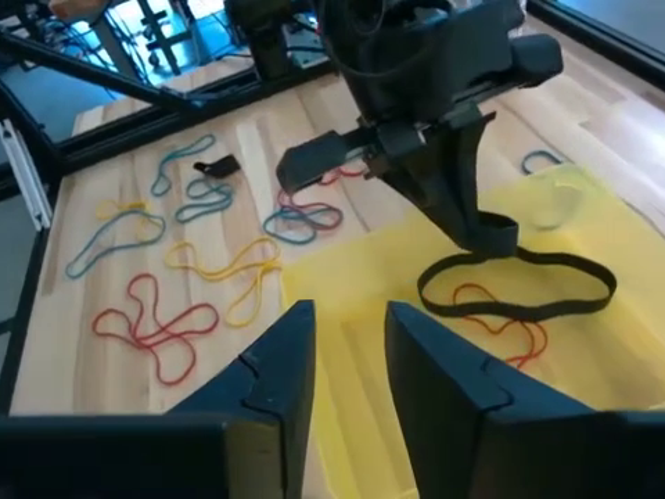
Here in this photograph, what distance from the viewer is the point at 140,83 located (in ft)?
2.009

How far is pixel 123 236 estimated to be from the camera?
20.88 inches

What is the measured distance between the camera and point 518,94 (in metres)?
0.534

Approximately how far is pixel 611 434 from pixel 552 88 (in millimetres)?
577

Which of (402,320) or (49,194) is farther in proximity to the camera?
(49,194)

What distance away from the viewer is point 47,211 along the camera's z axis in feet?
1.928

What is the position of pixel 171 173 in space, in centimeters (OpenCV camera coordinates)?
(-21.6, -10.1, 59.2)

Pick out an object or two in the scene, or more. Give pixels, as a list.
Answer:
- black rubber band [518, 283]

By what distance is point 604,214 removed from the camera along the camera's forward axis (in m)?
0.351

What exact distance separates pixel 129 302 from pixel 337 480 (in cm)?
28.1

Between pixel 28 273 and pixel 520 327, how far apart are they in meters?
0.541

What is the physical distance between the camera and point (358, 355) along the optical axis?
1.201 feet

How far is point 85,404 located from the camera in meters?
0.393

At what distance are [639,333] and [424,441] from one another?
31.9 centimetres

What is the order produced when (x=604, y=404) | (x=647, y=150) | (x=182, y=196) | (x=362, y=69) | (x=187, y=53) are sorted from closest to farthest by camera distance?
(x=362, y=69) < (x=604, y=404) < (x=647, y=150) < (x=182, y=196) < (x=187, y=53)

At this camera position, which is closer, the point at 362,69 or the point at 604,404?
the point at 362,69

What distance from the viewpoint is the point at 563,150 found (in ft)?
1.510

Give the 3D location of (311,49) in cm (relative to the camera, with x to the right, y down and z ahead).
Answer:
(-3.3, -29.9, 66.8)
